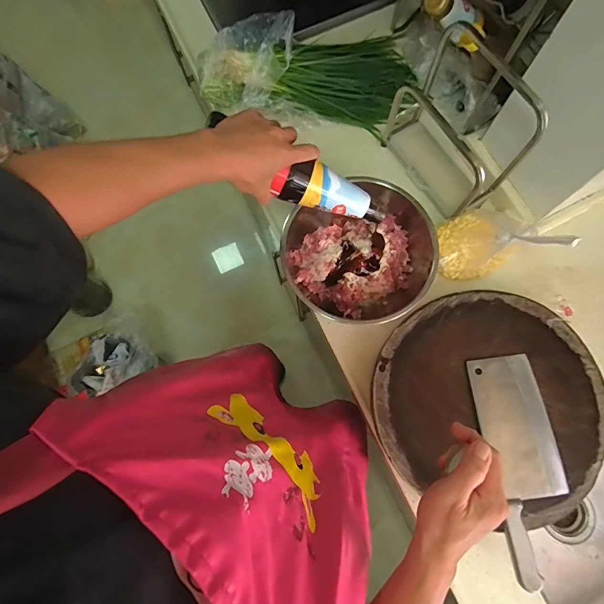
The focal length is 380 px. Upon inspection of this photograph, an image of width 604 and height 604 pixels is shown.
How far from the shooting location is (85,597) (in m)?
0.159

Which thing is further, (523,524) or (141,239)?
(141,239)

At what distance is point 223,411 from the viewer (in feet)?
1.282

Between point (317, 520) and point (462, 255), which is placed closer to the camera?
point (317, 520)

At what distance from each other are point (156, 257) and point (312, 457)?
1.394m

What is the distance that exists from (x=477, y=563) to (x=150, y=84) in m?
2.306

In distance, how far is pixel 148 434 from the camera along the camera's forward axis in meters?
0.257

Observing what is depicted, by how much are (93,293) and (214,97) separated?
979 millimetres

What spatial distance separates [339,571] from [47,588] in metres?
0.239

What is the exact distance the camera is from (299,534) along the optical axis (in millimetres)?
314

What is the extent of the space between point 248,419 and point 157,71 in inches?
82.93

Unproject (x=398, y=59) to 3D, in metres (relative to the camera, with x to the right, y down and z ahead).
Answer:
(0.209, -0.523, 0.822)

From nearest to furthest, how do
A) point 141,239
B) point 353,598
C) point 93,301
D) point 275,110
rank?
1. point 353,598
2. point 275,110
3. point 93,301
4. point 141,239

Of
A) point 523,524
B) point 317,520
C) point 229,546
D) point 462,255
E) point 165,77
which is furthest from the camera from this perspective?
point 165,77

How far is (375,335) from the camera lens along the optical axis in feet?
2.223

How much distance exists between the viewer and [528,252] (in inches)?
28.17

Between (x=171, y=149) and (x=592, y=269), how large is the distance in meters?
0.753

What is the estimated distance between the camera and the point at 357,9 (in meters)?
0.815

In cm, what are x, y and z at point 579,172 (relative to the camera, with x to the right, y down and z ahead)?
(46.0, -21.5, 63.1)

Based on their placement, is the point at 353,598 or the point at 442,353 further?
the point at 442,353

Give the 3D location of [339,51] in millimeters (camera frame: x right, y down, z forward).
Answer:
(80, -531, 805)

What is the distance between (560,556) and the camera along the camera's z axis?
2.614ft

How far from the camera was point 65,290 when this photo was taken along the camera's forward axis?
33.7 centimetres
